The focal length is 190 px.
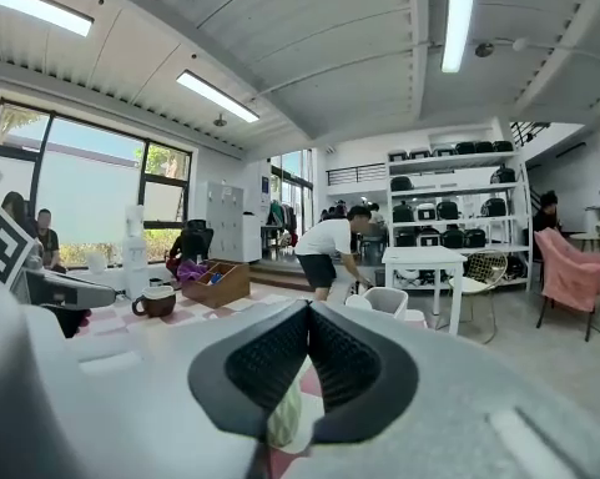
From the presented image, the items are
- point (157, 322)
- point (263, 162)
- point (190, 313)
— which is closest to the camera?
point (157, 322)

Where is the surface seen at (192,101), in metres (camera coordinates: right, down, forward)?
(-1.635, -1.961, 2.128)

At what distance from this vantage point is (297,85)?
6.389 feet

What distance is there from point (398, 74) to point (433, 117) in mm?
1096

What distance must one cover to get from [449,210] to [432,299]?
1.193 meters

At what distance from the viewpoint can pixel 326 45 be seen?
1.306 meters

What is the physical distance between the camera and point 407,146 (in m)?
4.868

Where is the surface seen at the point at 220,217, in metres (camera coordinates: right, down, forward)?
(-1.437, -0.365, 3.254)

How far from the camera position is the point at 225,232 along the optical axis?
3.365 m

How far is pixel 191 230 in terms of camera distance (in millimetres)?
2313

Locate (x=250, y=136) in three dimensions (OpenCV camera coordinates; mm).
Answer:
(-1056, -2079, 3445)

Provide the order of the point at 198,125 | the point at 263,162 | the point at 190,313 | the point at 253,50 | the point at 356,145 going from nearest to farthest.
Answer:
the point at 190,313 → the point at 253,50 → the point at 198,125 → the point at 263,162 → the point at 356,145

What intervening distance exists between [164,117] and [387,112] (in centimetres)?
376.8

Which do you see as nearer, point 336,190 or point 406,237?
point 406,237

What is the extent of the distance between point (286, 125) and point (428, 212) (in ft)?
9.162

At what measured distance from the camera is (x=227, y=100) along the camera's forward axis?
1.741 meters

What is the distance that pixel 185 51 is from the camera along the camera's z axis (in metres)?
1.221

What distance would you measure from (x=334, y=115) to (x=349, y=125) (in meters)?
0.375

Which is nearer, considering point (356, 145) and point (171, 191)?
point (171, 191)

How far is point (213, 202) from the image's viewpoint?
312.7 cm

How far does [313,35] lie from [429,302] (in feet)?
10.702

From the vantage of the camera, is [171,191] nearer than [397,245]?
No

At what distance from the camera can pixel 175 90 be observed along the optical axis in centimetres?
181.2
